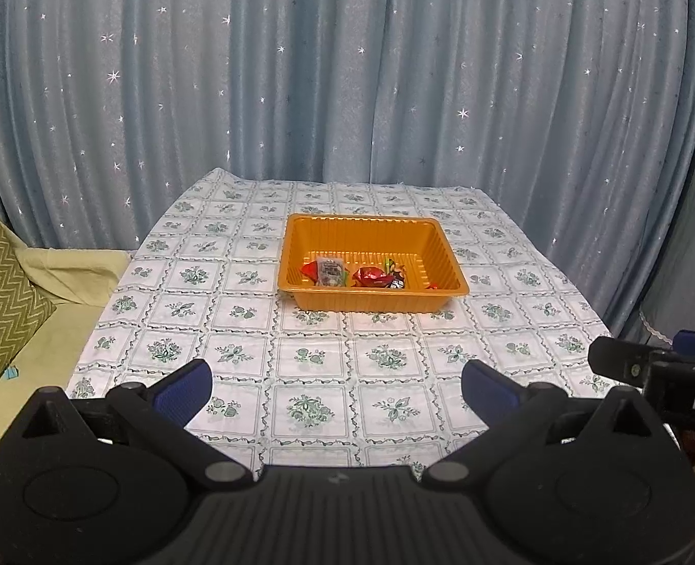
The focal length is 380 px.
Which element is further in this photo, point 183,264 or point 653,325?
point 653,325

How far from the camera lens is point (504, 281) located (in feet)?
2.175

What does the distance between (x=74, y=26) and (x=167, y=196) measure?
62.1 centimetres

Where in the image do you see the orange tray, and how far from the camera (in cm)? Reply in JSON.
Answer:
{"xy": [437, 248], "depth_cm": 64.6}

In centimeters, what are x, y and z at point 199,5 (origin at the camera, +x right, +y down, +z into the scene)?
(-37.0, -69.3, 71.9)

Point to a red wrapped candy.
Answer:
[370, 277]

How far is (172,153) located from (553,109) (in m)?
1.148

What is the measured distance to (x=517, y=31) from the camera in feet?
2.746

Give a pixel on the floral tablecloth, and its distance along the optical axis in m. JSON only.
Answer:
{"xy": [311, 356], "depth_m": 0.497}

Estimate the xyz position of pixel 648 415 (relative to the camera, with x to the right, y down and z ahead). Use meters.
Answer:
(0.072, 0.032, 0.066)

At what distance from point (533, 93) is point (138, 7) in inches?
45.43

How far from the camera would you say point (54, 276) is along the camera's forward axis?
962 millimetres

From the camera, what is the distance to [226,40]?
78.9 cm

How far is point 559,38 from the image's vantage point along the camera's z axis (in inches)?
32.68

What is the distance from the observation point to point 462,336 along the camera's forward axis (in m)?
0.545

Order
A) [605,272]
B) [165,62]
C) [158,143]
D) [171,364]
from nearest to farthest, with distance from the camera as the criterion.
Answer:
[171,364] < [165,62] < [158,143] < [605,272]

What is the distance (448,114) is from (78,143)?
110.6 cm

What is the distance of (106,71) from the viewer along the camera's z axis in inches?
29.56

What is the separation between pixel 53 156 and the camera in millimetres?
889

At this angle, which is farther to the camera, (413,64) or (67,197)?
(67,197)

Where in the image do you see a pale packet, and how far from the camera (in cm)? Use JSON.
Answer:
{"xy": [329, 270], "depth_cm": 58.9}
